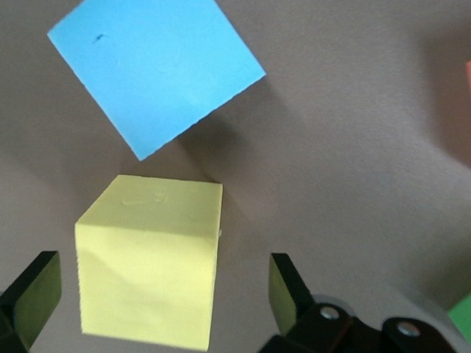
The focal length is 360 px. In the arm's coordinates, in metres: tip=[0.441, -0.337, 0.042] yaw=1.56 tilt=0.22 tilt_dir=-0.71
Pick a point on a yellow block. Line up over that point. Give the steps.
Yellow block: at (149, 267)
Where the gripper would land: (164, 273)
Error right in the image ≈ -0.005 m
Error up in the image ≈ 0.008 m
Image right, in the arm's axes = (cos(yaw), sin(yaw)) = (cos(1.56), sin(1.56)) = (0.011, 1.000)
Image up, in the arm's axes = (-sin(yaw), cos(yaw)) = (-1.000, 0.011)
Move = error right × image right + error up × image up = -0.005 × (0.011, 1.000) + 0.008 × (-1.000, 0.011) = (-0.008, -0.005) m
Target = tip + move = (0.441, -0.337) + (-0.008, -0.005) = (0.433, -0.342) m
Length of the move = √((-0.008)² + (-0.005)²) = 0.009 m
Lined up before moving (within 0.02 m)? 0.009 < 0.02, so yes
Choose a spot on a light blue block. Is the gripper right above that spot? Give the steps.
Light blue block: at (155, 38)
Where the gripper would land: (164, 273)
Error right in the image ≈ 0.002 m
Error up in the image ≈ 0.104 m
Image right, in the arm's axes = (cos(yaw), sin(yaw)) = (cos(1.56), sin(1.56)) = (0.011, 1.000)
Image up, in the arm's axes = (-sin(yaw), cos(yaw)) = (-1.000, 0.011)
Move = error right × image right + error up × image up = 0.002 × (0.011, 1.000) + 0.104 × (-1.000, 0.011) = (-0.104, 0.003) m
Target = tip + move = (0.441, -0.337) + (-0.104, 0.003) = (0.337, -0.334) m
Length of the move = √((-0.104)² + 0.003²) = 0.104 m
Lined up (within 0.02 m)? 0.104 ≥ 0.02, so no
